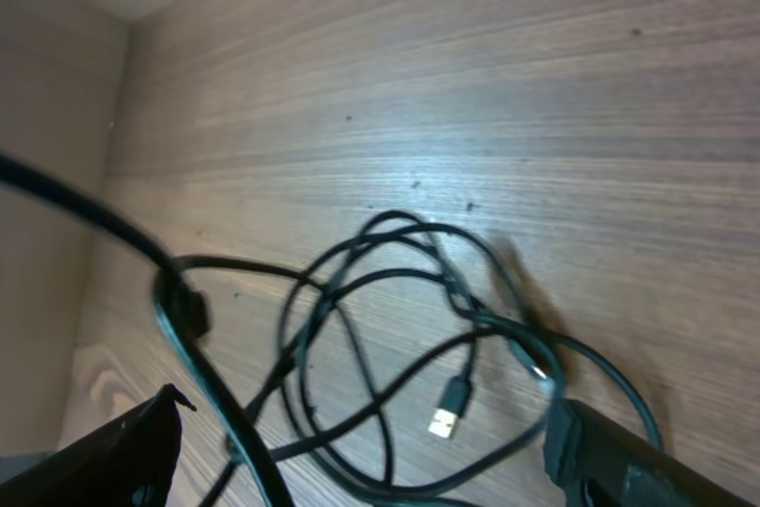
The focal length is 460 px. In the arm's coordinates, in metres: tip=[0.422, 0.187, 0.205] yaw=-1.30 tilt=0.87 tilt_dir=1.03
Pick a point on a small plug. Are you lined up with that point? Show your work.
Small plug: at (456, 393)
Where the gripper would land if lowered vertically: (605, 362)
Error right in the picture ≈ -0.095 m
Error up in the picture ≈ -0.025 m
Picture right, in the arm's axes = (cos(yaw), sin(yaw)) = (cos(-1.30), sin(-1.30)) = (0.267, -0.964)
Picture up, in the arm's axes = (-sin(yaw), cos(yaw)) = (0.964, 0.267)
Move = error right × picture right + error up × picture up = -0.095 × (0.267, -0.964) + (-0.025) × (0.964, 0.267) = (-0.049, 0.085) m
Target = tip + move = (0.422, 0.187) + (-0.049, 0.085) = (0.373, 0.272) m
Distance to move = √((-0.049)² + 0.085²) = 0.098 m
Lined up (within 0.02 m)? 0.098 ≥ 0.02, so no
